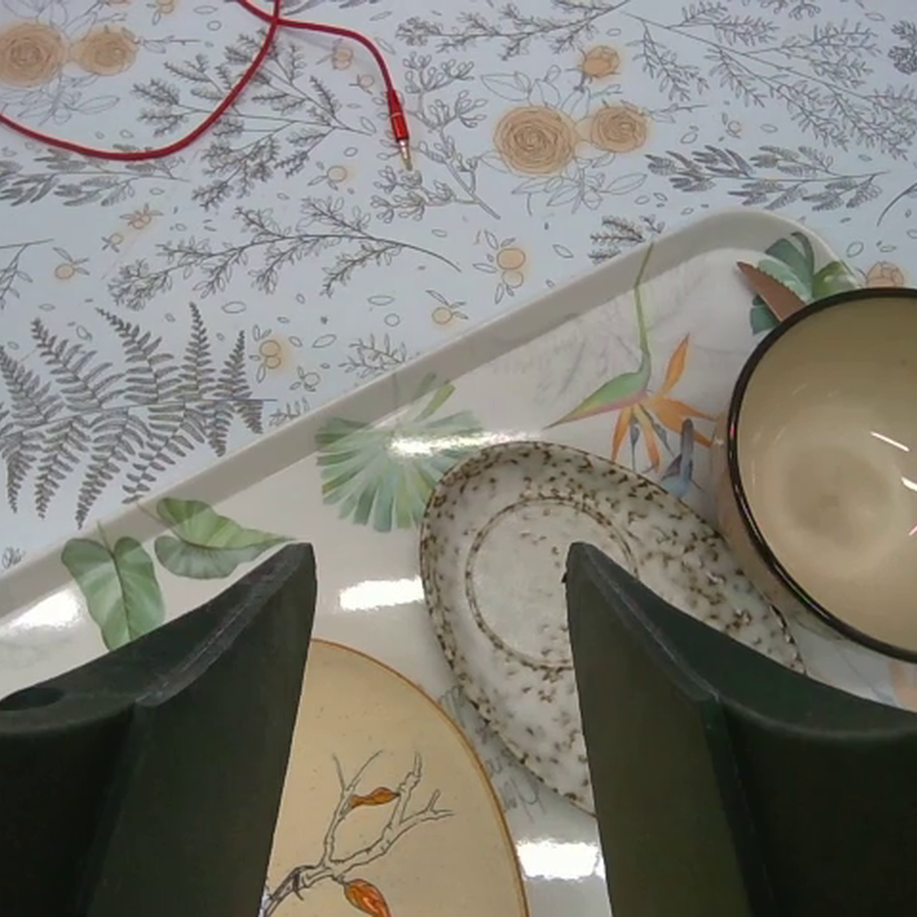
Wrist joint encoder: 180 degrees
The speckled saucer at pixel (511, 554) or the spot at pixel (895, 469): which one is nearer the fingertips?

The speckled saucer.

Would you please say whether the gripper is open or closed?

The gripper is open, with a clear gap between its two fingers.

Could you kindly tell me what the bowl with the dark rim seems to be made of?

It seems to be made of glazed ceramic.

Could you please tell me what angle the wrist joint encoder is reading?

The wrist joint encoder is reading 180 degrees.

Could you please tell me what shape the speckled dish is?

An elongated oval

